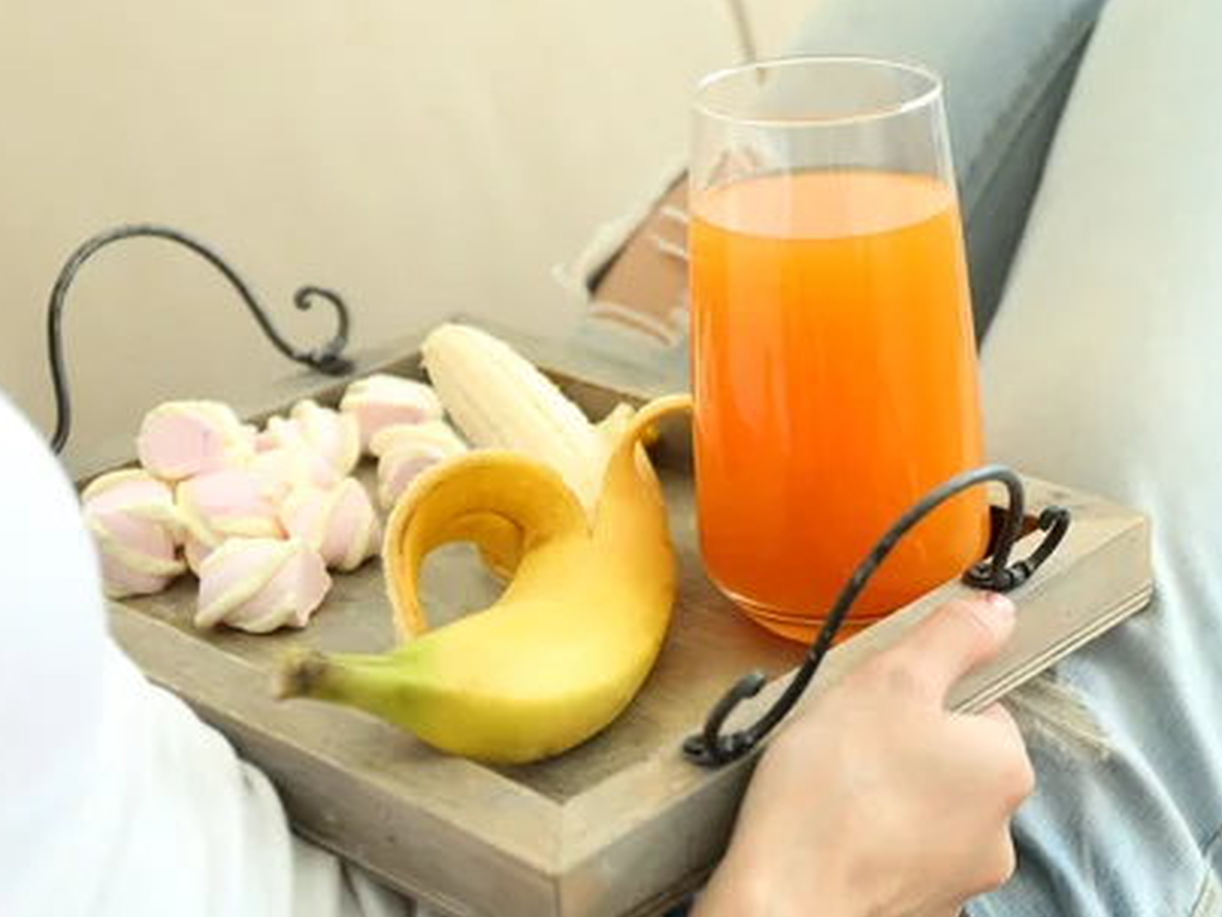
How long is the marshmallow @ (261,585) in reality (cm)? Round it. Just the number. 4
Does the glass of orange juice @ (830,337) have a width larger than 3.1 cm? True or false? True
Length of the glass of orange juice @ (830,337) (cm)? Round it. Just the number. 15
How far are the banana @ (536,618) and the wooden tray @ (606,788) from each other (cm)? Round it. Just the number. 6
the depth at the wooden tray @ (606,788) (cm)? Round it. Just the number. 66
